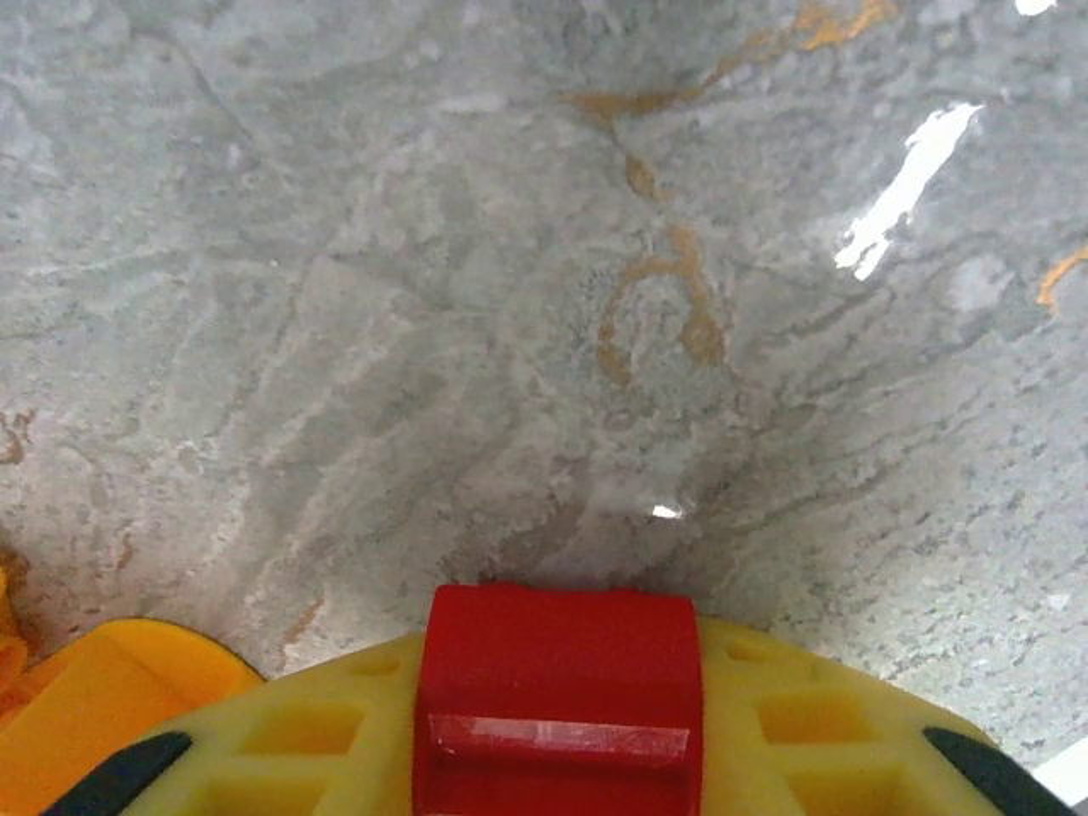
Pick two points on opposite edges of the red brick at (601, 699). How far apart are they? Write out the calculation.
True span ≈ 3.1 cm
Edge pixels: (417, 699), (702, 699)
Span in pixels = 702 - 417 = 285 px
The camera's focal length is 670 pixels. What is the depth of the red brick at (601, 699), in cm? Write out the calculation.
Distance = focal length * true span / span in pixels = 670 * 3.1 / 285 = 7.3 cm
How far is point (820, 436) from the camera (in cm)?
7.3
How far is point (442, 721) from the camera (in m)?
0.07
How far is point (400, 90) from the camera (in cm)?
6.3
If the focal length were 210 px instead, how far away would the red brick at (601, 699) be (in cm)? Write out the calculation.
Distance = focal length * true span / span in pixels = 210 * 3.1 / 285 = 2.3 cm
